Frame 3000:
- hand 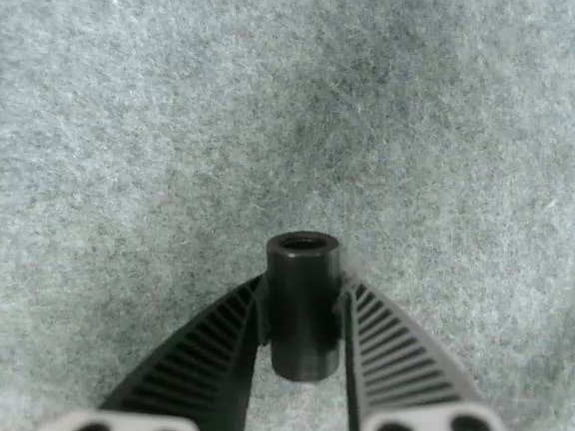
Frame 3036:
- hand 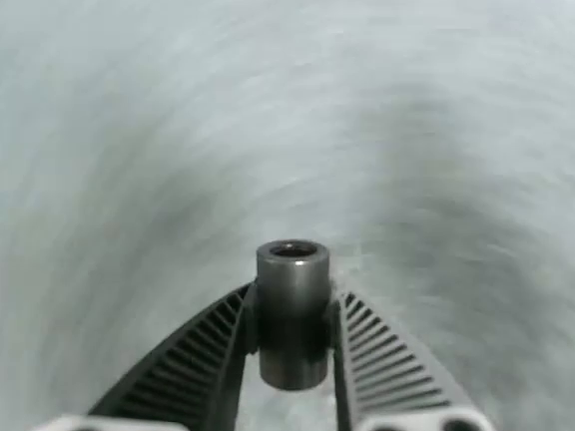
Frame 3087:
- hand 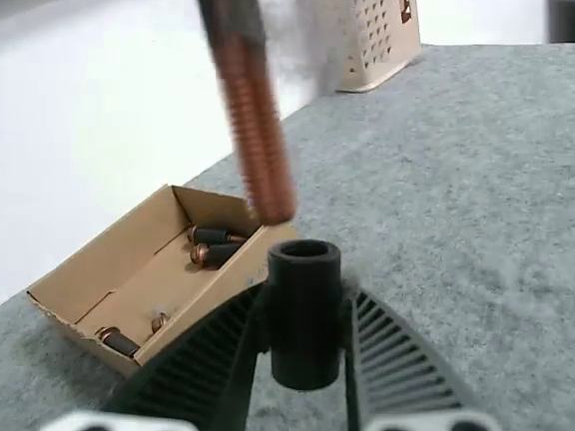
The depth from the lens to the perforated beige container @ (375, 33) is 594 mm.
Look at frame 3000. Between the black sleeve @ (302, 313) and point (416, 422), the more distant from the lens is the black sleeve @ (302, 313).
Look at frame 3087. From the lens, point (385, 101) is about 573 mm away.
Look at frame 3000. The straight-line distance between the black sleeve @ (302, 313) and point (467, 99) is 145 mm.
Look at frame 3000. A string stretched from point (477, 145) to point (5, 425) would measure 227 mm.
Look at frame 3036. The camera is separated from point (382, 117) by 299 mm.
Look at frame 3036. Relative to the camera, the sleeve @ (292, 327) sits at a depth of 120 mm.
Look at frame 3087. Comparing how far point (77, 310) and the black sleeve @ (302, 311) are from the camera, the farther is point (77, 310).
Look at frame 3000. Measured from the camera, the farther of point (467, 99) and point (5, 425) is point (467, 99).
